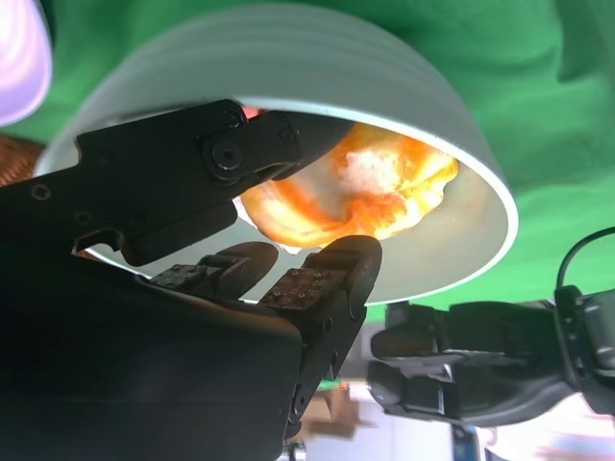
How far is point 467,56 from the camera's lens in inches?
6.66

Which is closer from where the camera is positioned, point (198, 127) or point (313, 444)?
point (198, 127)

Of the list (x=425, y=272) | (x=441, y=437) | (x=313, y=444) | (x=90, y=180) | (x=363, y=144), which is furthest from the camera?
(x=313, y=444)

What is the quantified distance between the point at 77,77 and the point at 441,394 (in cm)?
27.9

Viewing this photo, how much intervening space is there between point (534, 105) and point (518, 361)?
0.14 metres

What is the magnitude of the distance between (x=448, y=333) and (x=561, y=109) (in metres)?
0.14

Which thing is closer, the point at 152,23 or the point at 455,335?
the point at 152,23

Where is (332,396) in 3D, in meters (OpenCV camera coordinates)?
(0.104, 0.880, 1.962)

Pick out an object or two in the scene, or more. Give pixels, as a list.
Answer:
- bowl [317, 59]
- bread [375, 188]

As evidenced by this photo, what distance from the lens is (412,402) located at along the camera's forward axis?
234mm

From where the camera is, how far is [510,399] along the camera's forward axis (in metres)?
0.22

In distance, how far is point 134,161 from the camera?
0.228ft

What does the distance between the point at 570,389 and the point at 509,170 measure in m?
0.14

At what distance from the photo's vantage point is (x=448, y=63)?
0.17m

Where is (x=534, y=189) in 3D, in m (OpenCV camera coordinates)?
(0.169, -0.031, 0.282)

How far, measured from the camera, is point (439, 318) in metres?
0.23

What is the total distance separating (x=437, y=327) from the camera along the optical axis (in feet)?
0.74

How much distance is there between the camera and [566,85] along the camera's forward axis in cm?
19.0
